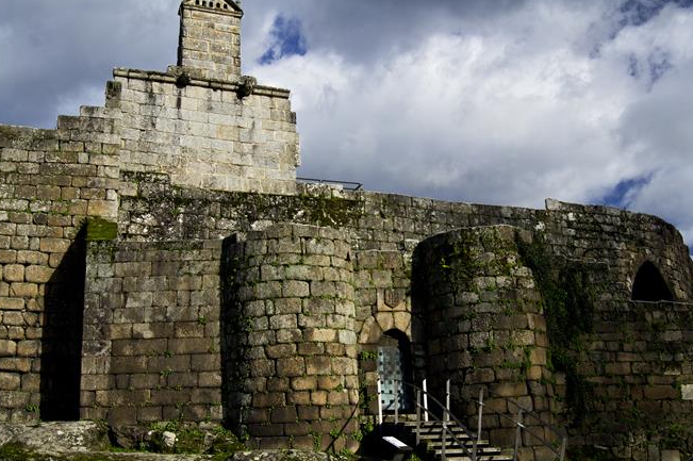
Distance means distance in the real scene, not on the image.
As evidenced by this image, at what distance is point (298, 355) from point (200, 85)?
26.8 ft

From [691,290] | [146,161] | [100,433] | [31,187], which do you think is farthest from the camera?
[691,290]

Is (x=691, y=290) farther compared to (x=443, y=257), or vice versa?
(x=691, y=290)

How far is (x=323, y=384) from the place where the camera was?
13.1 m

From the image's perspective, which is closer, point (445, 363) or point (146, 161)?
point (445, 363)

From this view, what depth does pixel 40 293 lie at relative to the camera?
14403 mm

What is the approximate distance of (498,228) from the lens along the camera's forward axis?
1472 centimetres

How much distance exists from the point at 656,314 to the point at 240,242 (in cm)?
843

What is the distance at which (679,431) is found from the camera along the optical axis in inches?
610

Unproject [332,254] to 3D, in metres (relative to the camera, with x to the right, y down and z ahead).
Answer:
(-0.24, 0.42, 13.90)

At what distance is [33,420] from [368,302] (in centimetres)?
608

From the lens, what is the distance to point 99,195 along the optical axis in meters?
15.2

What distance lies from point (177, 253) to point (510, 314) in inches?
230

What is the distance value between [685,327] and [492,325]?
15.8ft

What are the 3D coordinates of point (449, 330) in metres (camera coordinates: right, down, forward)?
(1.81, 1.76, 14.33)

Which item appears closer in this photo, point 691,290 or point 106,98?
point 106,98

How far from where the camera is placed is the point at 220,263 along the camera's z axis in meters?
14.0

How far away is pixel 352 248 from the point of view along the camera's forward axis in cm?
1752

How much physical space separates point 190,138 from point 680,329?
1107cm

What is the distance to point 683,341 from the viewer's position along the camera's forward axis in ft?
52.9

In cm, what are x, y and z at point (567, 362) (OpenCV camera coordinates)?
(404, 241, 1486)

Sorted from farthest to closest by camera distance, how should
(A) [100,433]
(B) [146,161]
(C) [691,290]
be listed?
1. (C) [691,290]
2. (B) [146,161]
3. (A) [100,433]

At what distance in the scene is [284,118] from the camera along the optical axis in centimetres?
1918
